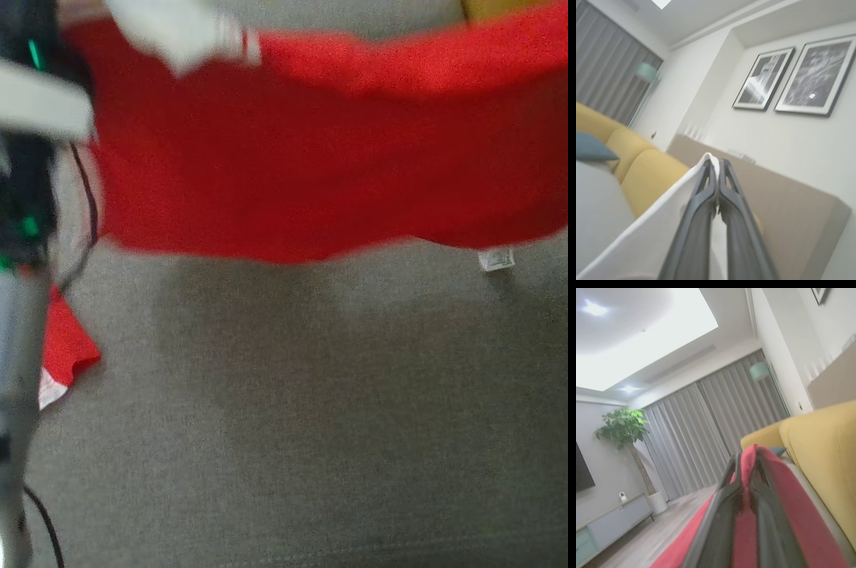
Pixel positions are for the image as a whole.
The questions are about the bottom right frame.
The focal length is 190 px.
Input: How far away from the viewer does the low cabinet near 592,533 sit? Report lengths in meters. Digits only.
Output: 2.24
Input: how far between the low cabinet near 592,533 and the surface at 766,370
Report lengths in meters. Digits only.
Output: 3.26
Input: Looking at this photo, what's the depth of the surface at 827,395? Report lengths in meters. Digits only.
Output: 1.25
